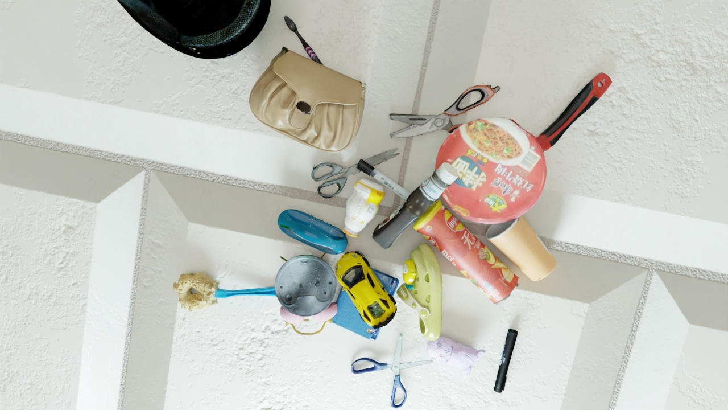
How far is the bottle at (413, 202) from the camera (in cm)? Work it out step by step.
Edge pixels: (376, 243), (453, 167)
True size parallel to the image plane ≈ 19.6 cm
Size in pixels = √((453 - 376)² + (243 - 167)²) = 108 px
Focal length ≈ 520 px
Depth = focal length · true size / size in pixels = 520 · 19.6 / 108 = 94.4 cm
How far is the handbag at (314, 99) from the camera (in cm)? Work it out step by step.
Edge pixels: (255, 82), (358, 129)
True size parallel to the image plane ≈ 20.6 cm
Size in pixels = √((358 - 255)² + (129 - 82)²) = 113 px
Depth = focal length · true size / size in pixels = 520 · 20.6 / 113 = 94.8 cm
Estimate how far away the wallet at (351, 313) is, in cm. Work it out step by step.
Edge pixels: (375, 269), (352, 332)
True size parallel to the image plane ≈ 13.1 cm
Size in pixels = √((375 - 352)² + (332 - 269)²) = 67 px
Depth = focal length · true size / size in pixels = 520 · 13.1 / 67 = 101.7 cm
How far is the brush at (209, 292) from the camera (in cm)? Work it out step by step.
Edge pixels: (179, 303), (273, 287)
True size parallel to the image plane ≈ 19.3 cm
Size in pixels = √((273 - 179)² + (303 - 287)²) = 95 px
Depth = focal length · true size / size in pixels = 520 · 19.3 / 95 = 105.6 cm
